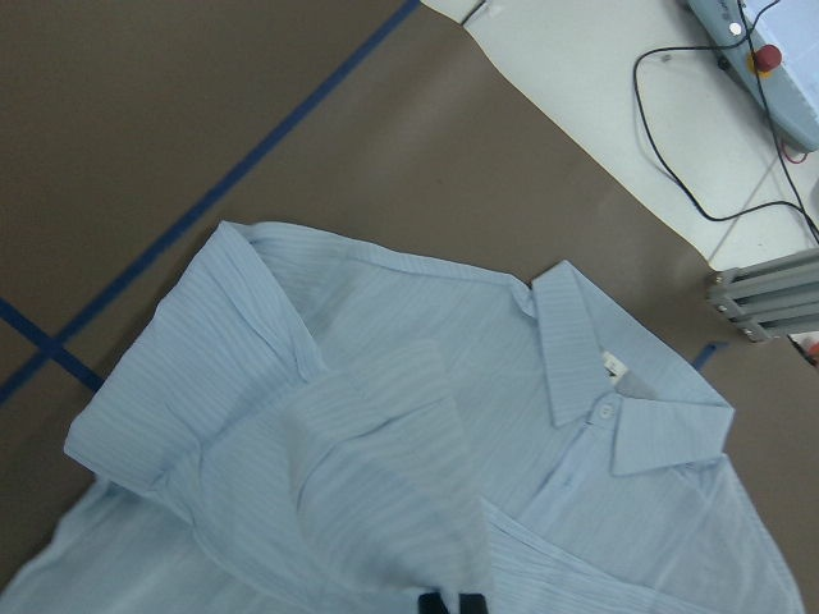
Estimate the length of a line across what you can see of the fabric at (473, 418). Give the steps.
Real size ≈ 49.4 cm
Edges: (82, 415), (730, 421)
Apparent size = √((730 − 82)² + (421 − 415)²) = 648 px
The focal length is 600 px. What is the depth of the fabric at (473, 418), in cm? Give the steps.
Depth = focal length × real size / apparent size = 600 × 49.4 / 648 = 45.7 cm
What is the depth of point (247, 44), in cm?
46.4
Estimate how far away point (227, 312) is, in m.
0.387
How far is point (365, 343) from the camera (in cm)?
45.0
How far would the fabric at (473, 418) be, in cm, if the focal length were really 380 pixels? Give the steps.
Depth = focal length × real size / apparent size = 380 × 49.4 / 648 = 29.0 cm
